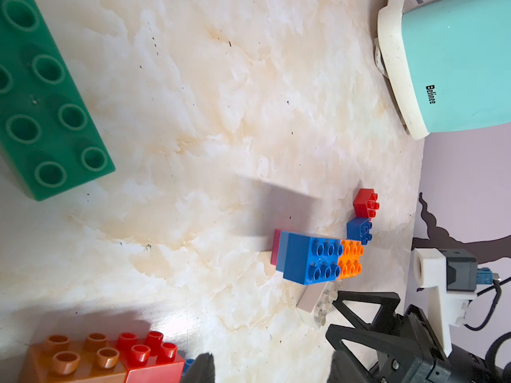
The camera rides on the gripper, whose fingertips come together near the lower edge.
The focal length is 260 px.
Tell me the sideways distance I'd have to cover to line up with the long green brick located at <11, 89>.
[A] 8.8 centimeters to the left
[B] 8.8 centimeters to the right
A
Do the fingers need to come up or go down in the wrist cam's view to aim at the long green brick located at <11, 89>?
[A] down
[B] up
B
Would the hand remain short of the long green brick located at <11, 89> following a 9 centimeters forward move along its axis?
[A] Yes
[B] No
B
